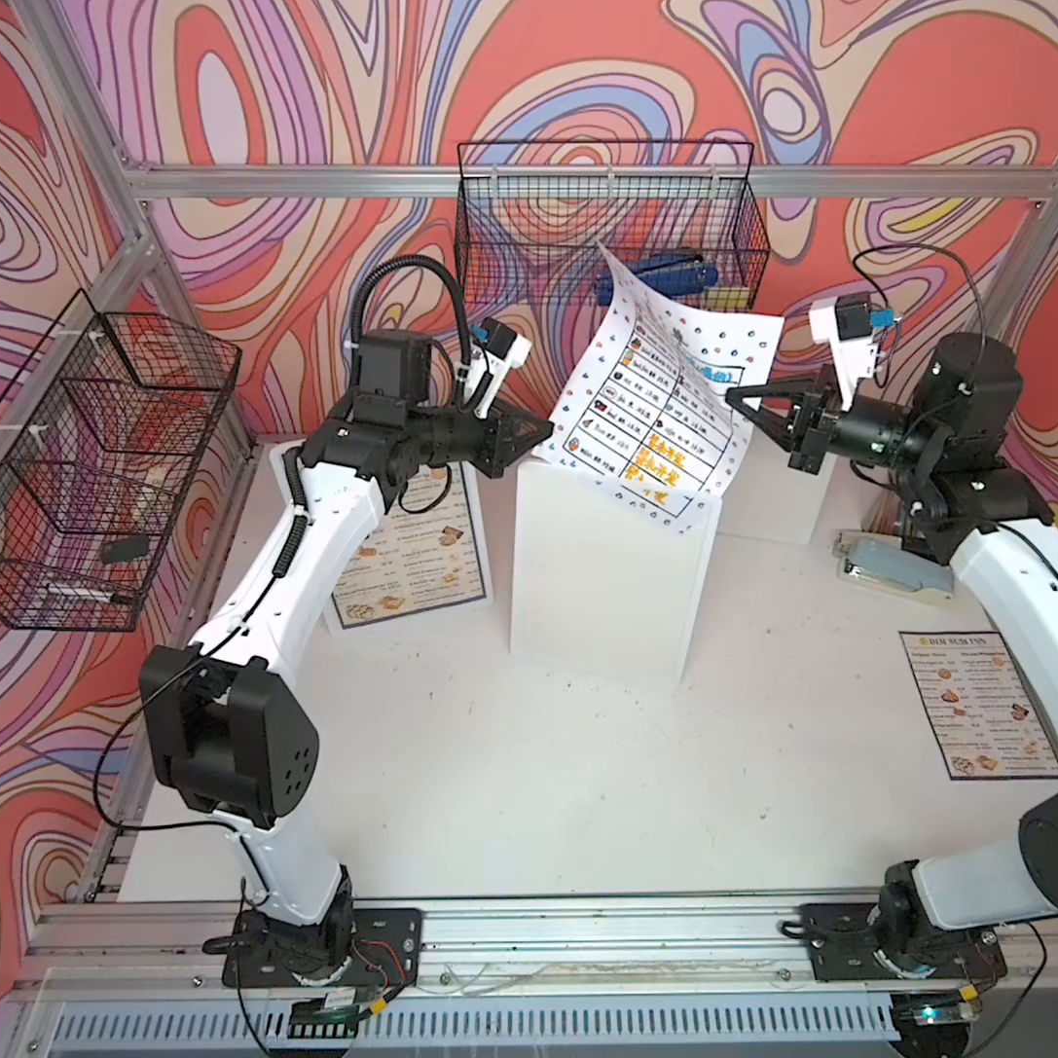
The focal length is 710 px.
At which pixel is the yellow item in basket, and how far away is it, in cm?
(723, 295), 85.6 cm
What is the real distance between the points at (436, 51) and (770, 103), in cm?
40.4
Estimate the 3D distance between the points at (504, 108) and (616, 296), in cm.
31.1
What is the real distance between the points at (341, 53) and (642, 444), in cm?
57.0
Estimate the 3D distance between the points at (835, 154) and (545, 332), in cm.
46.3
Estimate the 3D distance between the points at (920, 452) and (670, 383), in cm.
25.8
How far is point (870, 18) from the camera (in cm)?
80.1
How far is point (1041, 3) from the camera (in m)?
0.790
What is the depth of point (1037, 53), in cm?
81.2
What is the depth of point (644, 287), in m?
0.639
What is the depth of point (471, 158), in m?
0.913
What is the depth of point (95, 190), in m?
0.882
